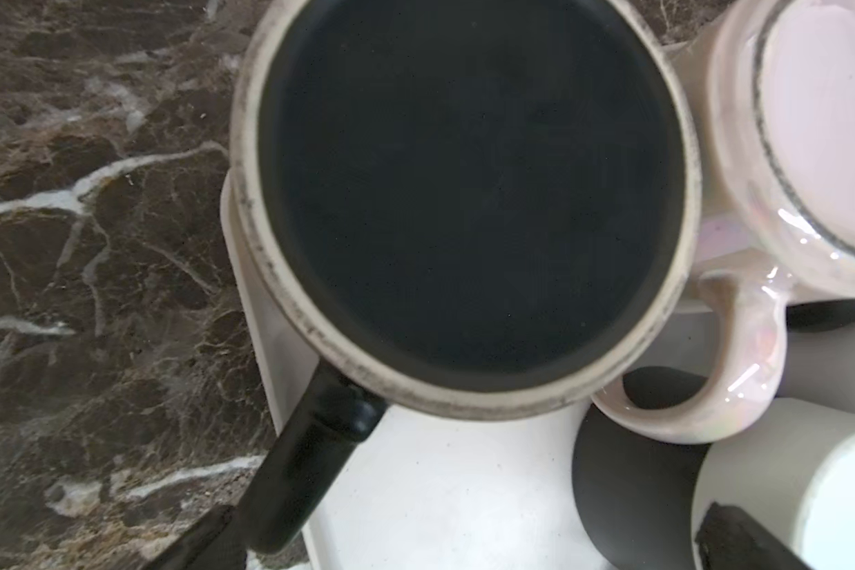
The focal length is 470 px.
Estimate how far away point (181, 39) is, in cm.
19.4
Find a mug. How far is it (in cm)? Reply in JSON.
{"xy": [815, 76], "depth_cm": 11.7}
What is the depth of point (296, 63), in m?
0.090
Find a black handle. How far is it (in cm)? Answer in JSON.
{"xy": [337, 413], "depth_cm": 10.0}
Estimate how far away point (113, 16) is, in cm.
18.9
